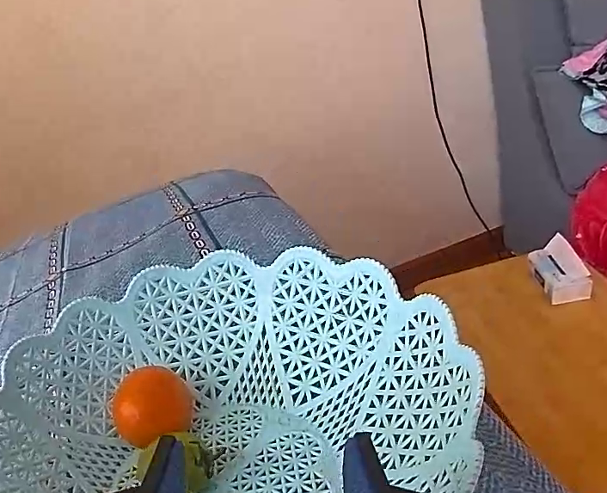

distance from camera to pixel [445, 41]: 1.3 m
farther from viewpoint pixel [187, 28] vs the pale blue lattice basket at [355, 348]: pixel [187, 28]
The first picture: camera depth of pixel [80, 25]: 1.0 m
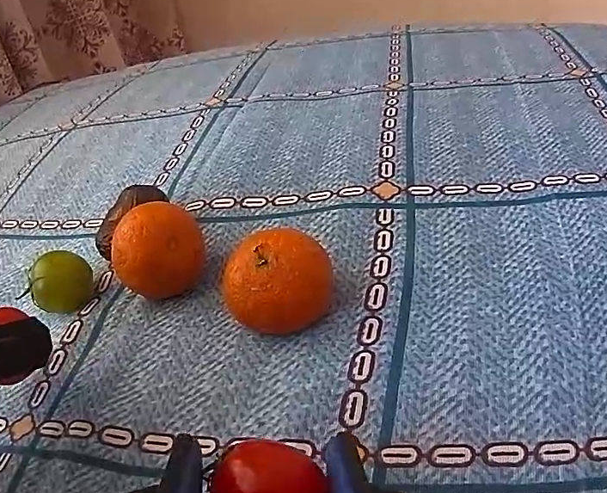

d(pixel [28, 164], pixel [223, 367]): 0.3 m
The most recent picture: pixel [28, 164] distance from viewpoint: 0.4 m
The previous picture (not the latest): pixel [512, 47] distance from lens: 1.3 m
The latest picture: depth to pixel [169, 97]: 0.4 m
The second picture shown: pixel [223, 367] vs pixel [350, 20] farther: pixel [350, 20]
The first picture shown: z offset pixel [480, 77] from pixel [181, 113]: 0.2 m
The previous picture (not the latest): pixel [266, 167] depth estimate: 1.3 m
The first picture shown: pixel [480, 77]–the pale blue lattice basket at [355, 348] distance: 1.3 m
